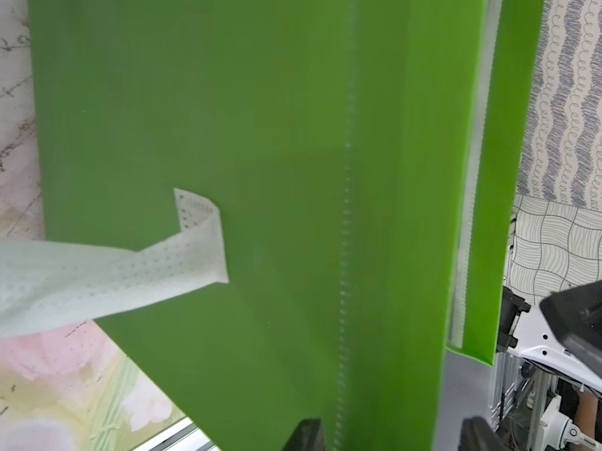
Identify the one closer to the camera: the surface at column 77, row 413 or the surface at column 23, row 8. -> The surface at column 23, row 8.
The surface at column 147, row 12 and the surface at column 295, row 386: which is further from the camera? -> The surface at column 147, row 12.
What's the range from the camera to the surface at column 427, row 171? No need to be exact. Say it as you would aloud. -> Seventy millimetres.
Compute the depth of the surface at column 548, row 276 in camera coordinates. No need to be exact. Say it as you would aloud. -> Seven hundred sixteen millimetres.
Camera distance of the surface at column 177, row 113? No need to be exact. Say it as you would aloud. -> One hundred thirty-five millimetres.
